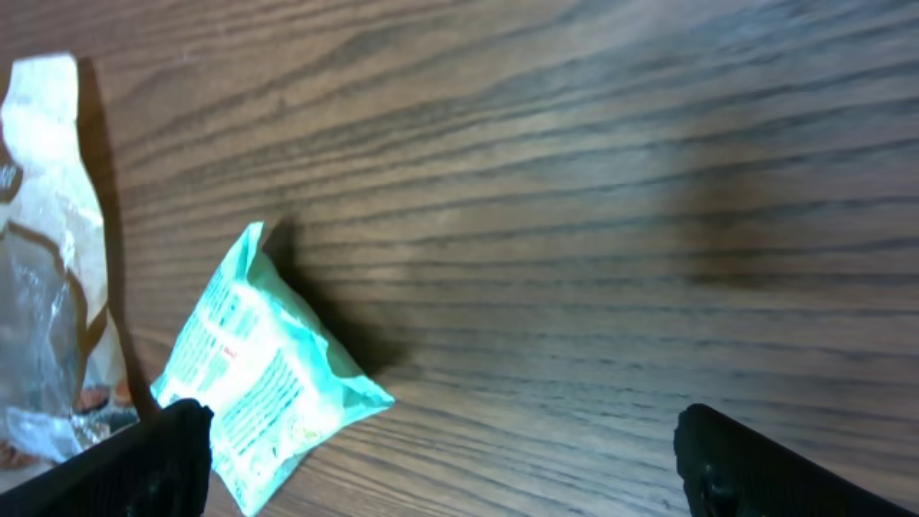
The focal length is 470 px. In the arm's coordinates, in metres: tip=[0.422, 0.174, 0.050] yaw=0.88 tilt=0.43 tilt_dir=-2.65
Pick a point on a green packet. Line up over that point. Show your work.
Green packet: pixel (260, 364)
Where the gripper would land: (528, 324)
Offset right in the picture ≈ -0.089 m
Offset up in the picture ≈ -0.021 m
Picture right, in the arm's axes = (cos(yaw), sin(yaw)) = (cos(0.88), sin(0.88)) = (0.637, 0.771)
Picture up, in the arm's axes = (-sin(yaw), cos(yaw)) = (-0.771, 0.637)
Move = offset right × picture right + offset up × picture up = -0.089 × (0.637, 0.771) + (-0.021) × (-0.771, 0.637) = (-0.041, -0.082) m
New position = tip + move = (0.422, 0.174) + (-0.041, -0.082) = (0.381, 0.092) m
Length of the move = √((-0.041)² + (-0.082)²) = 0.092 m
Lined up before moving (within 0.02 m)? 0.092 ≥ 0.02, so no
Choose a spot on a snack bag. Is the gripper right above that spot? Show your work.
Snack bag: pixel (65, 397)
Where the gripper would land: (528, 324)
Offset right in the picture ≈ -0.217 m
Offset up in the picture ≈ -0.066 m
Picture right, in the arm's axes = (cos(yaw), sin(yaw)) = (cos(0.88), sin(0.88)) = (0.637, 0.771)
Picture up, in the arm's axes = (-sin(yaw), cos(yaw)) = (-0.771, 0.637)
Move = offset right × picture right + offset up × picture up = -0.217 × (0.637, 0.771) + (-0.066) × (-0.771, 0.637) = (-0.087, -0.209) m
New position = tip + move = (0.422, 0.174) + (-0.087, -0.209) = (0.335, -0.035) m
Length of the move = √((-0.087)² + (-0.209)²) = 0.226 m
Lined up (within 0.02 m)? 0.226 ≥ 0.02, so no
